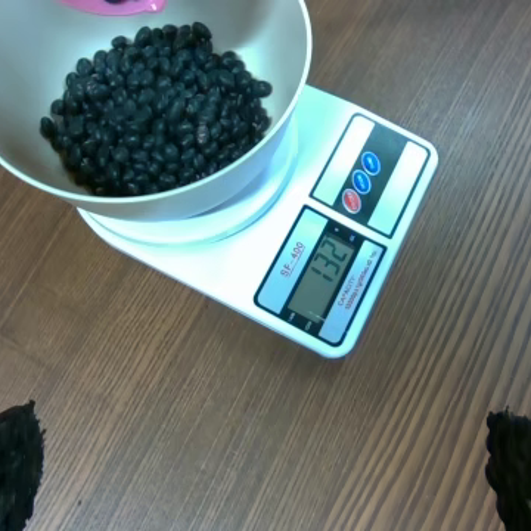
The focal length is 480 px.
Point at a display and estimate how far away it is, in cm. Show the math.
Pixel: (331, 257)
Edges: (304, 315), (341, 240)
Size in pixels = sqrt((341 - 304)^2 + (315 - 240)^2) = 84 px
True size ≈ 5.0 cm
Distance from the camera = focal length * true size / size in pixels = 480 * 5.0 / 84 = 28.6 cm
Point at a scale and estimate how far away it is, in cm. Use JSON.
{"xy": [285, 252], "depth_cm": 27.9}
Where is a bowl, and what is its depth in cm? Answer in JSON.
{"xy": [30, 36], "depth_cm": 25.8}
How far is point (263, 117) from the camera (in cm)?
27.6
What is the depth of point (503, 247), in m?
0.303
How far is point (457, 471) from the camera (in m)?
0.264
